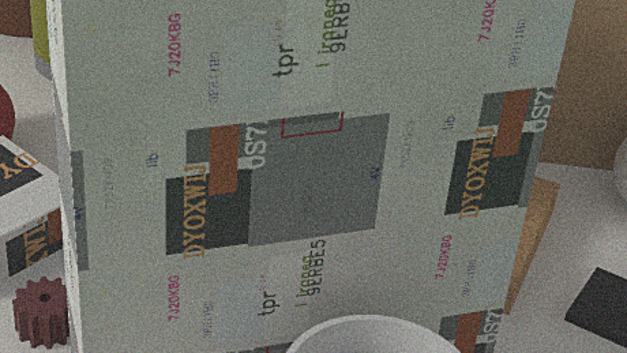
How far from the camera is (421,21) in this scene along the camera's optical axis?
402mm

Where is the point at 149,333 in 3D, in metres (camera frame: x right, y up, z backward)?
(-0.068, -0.065, -0.452)

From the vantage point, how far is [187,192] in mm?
415

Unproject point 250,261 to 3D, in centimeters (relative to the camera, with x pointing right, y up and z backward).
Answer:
(-2.6, -3.5, -44.6)

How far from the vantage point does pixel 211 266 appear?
0.44 m

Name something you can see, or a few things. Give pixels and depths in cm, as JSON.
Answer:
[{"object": "tile", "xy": [623, 312], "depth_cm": 59.5}, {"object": "gear", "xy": [42, 312], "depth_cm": 53.6}]

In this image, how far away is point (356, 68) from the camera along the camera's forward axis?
1.331 feet

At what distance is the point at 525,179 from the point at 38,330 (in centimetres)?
24.9

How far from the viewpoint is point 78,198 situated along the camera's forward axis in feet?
1.31

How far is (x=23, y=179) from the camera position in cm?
60.5

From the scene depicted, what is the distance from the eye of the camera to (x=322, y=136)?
420 millimetres

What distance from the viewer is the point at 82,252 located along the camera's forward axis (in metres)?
0.42
